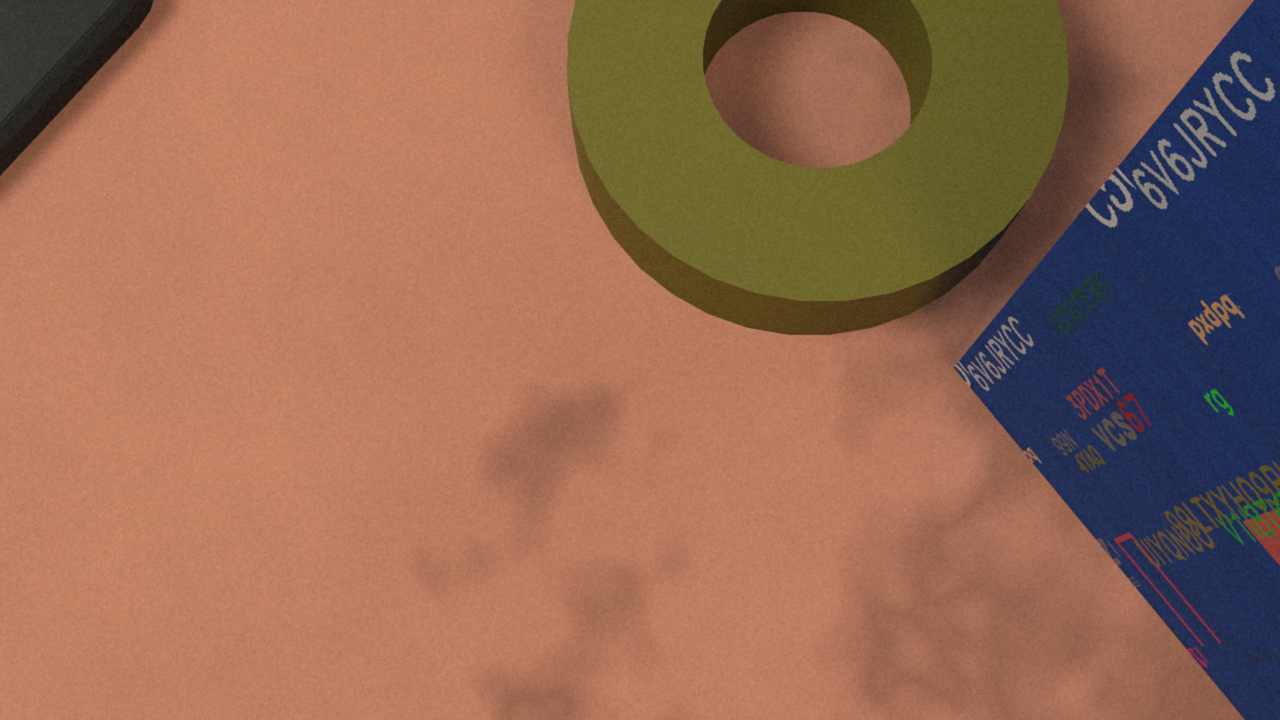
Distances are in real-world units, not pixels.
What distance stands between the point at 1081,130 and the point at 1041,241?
0.74 inches

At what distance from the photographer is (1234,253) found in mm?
150

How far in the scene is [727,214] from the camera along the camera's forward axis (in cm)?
22.8

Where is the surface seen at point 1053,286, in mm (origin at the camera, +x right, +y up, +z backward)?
(47, 8, -191)

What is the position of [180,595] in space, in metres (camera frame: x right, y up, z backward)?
(-0.065, -0.033, -0.235)

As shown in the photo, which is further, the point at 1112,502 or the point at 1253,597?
the point at 1112,502

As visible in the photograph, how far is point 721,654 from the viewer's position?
233mm

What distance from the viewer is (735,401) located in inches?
9.50

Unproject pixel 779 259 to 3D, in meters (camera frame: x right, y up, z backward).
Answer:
(0.019, 0.014, -0.226)

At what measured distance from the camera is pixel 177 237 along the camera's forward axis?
0.810 feet

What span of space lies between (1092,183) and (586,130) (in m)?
0.077

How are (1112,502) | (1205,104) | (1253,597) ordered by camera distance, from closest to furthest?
(1205,104) → (1253,597) → (1112,502)

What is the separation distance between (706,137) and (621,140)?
0.012m

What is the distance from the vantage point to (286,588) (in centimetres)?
23.5

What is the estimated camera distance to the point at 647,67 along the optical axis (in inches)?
9.16

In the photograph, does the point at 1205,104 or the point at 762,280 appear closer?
the point at 1205,104

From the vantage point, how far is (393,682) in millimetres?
232

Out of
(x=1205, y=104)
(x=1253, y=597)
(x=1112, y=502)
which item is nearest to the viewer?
(x=1205, y=104)

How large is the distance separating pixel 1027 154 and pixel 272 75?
11.2cm

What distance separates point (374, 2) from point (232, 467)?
0.243 feet

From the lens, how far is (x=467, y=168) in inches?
9.82
